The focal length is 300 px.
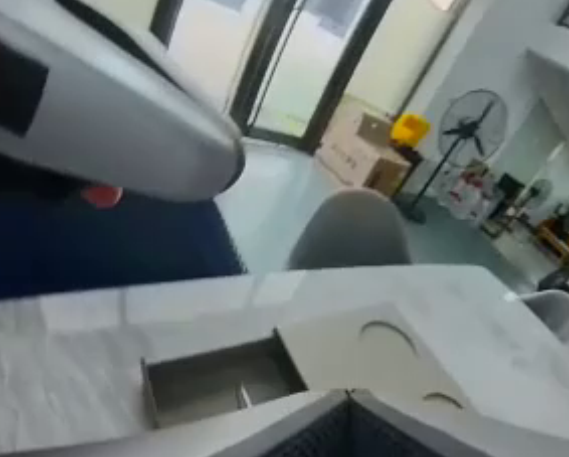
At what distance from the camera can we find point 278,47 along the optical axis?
2194 mm

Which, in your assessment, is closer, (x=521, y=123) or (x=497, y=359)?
(x=497, y=359)

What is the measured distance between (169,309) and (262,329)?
0.348 ft

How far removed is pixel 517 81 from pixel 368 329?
171.07 inches

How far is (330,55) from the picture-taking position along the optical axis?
240.6cm

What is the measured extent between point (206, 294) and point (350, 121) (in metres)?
2.45

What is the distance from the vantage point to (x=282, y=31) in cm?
211.3

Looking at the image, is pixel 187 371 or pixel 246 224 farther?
pixel 246 224

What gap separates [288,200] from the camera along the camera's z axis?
213.6cm

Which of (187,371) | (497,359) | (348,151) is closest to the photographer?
(187,371)

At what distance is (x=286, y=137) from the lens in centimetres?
277.6

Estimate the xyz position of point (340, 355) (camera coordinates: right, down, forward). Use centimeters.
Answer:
(5.3, 12.7, 28.4)

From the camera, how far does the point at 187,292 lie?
1.159ft

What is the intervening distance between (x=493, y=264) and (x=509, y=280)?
0.840 feet

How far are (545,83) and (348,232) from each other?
4864 mm

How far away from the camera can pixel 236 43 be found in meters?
2.08

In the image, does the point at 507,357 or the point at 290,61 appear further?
the point at 290,61

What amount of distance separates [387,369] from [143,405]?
237 millimetres

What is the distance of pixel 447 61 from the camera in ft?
8.30

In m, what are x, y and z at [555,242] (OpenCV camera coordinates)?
(5.363, 0.222, 4.506)

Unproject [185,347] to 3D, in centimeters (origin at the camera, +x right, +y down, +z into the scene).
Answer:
(-10.3, 11.8, 29.8)

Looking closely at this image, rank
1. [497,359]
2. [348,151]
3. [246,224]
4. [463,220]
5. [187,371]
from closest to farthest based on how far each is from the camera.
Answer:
[187,371]
[497,359]
[246,224]
[348,151]
[463,220]

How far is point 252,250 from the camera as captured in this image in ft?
5.40
